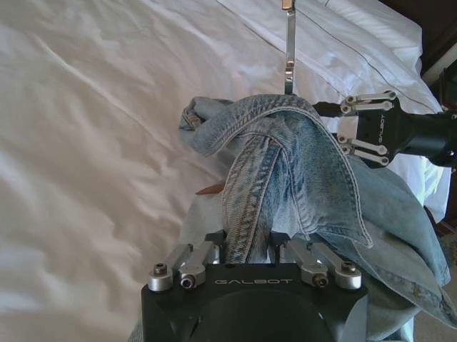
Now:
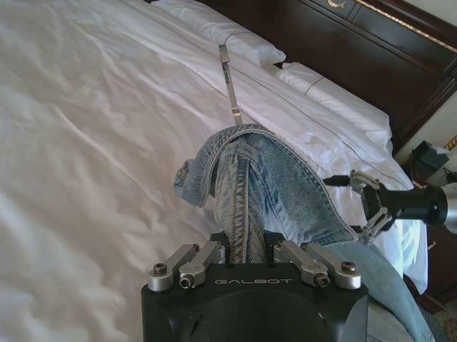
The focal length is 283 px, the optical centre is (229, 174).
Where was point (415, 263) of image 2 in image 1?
[435, 194]
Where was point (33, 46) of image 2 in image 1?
out of view
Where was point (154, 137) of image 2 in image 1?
[155, 68]
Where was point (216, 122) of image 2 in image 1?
[224, 46]
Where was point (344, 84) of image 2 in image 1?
out of view
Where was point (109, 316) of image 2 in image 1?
[125, 268]
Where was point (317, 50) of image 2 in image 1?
out of view
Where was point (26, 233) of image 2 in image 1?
[25, 187]
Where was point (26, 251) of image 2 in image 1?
[29, 206]
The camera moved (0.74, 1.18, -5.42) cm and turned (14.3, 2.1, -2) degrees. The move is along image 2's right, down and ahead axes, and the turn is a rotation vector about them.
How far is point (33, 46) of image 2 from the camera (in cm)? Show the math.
In image 1: out of view, so can't triangulate
Estimated depth ≈ 77.6 cm
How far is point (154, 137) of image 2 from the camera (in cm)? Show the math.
In image 1: (155, 68)
Lens distortion: small
Without the rotation = (155, 68) rotated by (-14.3, -2.1, 2) degrees = (151, 140)
Shift in x = 151 - 154 = -3 px, too small to triangulate
Estimated depth ≈ 68.4 cm
